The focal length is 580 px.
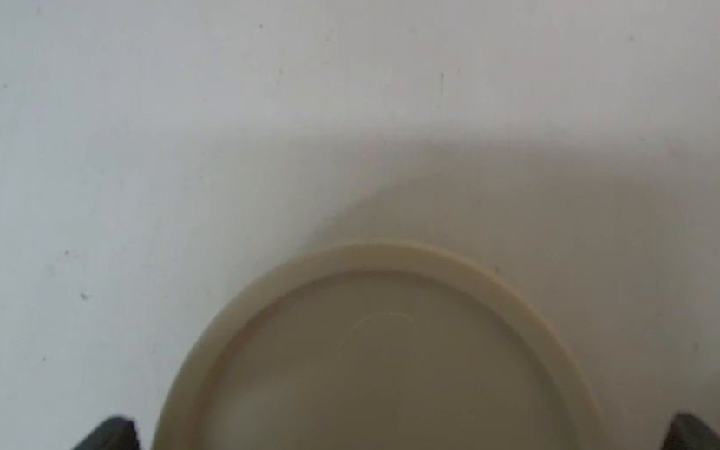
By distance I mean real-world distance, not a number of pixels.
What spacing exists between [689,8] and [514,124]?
47 millimetres

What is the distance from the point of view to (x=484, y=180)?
4.94 inches

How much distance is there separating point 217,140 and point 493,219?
6.4 centimetres

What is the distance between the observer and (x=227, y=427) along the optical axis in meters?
0.115

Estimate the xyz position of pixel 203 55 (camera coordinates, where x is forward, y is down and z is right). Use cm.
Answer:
(13.6, -3.8, -3.7)

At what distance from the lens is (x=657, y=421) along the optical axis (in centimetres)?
11.7

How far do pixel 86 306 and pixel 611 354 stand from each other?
11.1 cm

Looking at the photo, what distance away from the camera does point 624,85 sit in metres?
0.123

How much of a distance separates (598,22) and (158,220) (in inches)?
4.23

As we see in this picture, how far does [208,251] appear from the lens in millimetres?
132

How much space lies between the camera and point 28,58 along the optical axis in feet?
0.468

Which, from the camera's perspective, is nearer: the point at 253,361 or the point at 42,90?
the point at 253,361

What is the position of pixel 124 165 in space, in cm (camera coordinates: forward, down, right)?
(13.6, -1.4, -5.3)

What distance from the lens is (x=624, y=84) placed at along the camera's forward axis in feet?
0.403

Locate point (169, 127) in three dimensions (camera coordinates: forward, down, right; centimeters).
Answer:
(13.6, -2.2, -4.3)

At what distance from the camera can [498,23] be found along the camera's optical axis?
12.8cm

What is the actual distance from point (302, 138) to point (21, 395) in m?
0.078

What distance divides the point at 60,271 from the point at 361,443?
0.075m

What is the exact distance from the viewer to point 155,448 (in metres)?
0.113
